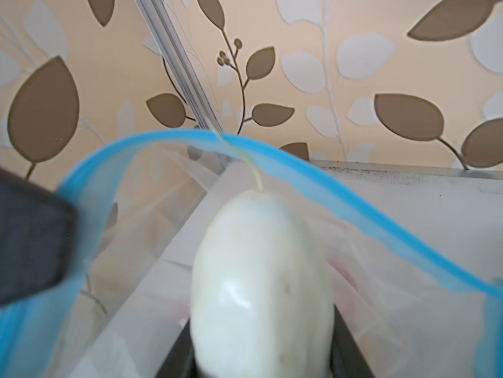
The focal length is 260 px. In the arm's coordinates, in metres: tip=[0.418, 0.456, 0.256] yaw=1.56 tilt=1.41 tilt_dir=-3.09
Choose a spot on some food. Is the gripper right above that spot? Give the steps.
Food: pixel (261, 290)
Going straight down, the gripper lands at: (259, 322)
Error right in the picture ~ 0.011 m
Error up in the picture ~ -0.008 m (measured parallel to the ground, though from here the point appears above the landing spot)
Picture right, in the arm's axes = (cos(yaw), sin(yaw)) = (cos(1.56), sin(1.56)) = (0.011, 1.000)
Picture up, in the arm's axes = (-sin(yaw), cos(yaw)) = (-1.000, 0.011)
Move = error right * picture right + error up * picture up = 0.011 * (0.011, 1.000) + (-0.008) * (-1.000, 0.011) = (0.008, 0.011) m
New position = tip + move = (0.418, 0.456) + (0.008, 0.011) = (0.426, 0.467) m
Length of the move = sqrt(0.008**2 + 0.011**2) = 0.014 m
Lined up (within 0.02 m)? 0.014 < 0.02, so yes
